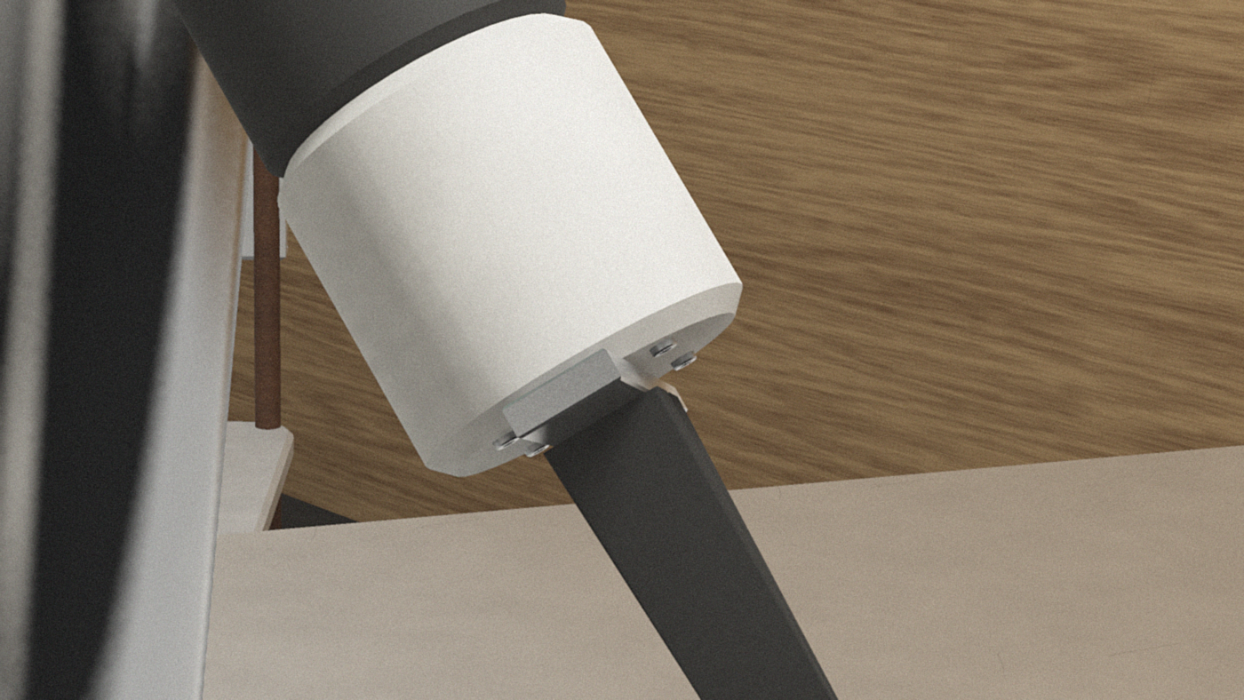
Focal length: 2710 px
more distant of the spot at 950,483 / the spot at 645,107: the spot at 645,107
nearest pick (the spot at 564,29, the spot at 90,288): the spot at 564,29
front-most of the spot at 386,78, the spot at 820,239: the spot at 386,78
